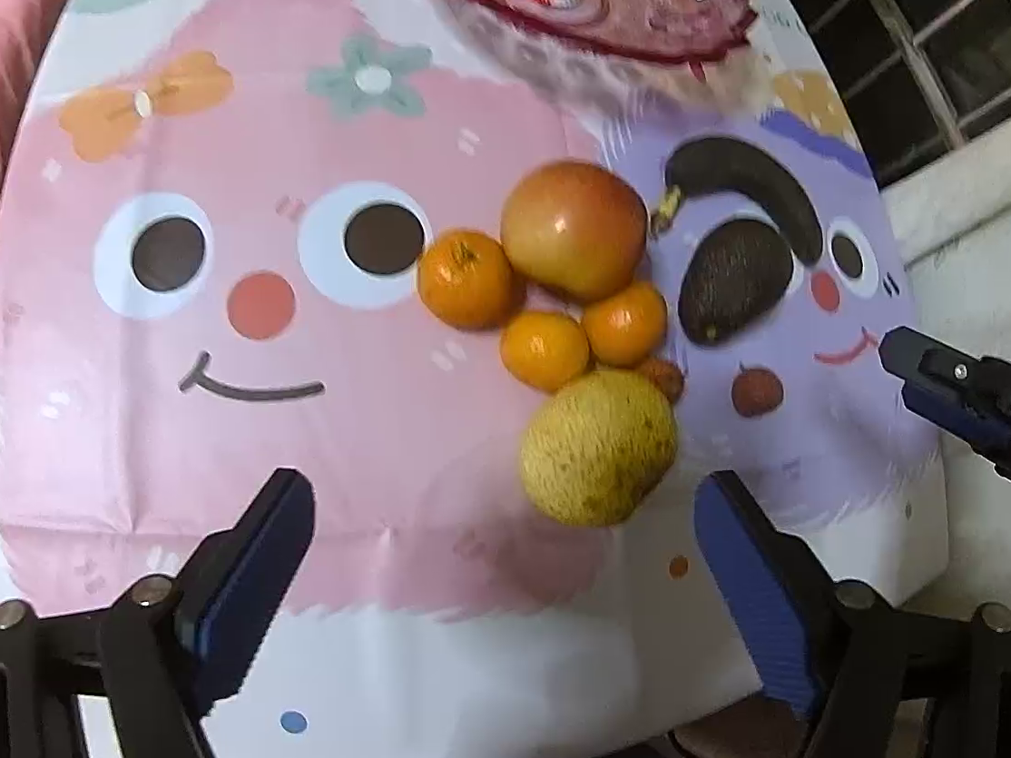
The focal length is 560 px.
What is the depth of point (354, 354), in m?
0.253
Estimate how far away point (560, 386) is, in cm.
24.8
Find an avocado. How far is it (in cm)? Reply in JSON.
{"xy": [734, 279], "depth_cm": 27.3}
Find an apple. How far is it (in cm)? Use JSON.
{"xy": [574, 227], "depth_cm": 22.8}
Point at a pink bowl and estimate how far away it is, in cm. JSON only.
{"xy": [670, 15], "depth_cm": 34.8}
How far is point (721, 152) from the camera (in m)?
0.321
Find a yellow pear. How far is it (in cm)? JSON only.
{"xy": [599, 448], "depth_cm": 21.0}
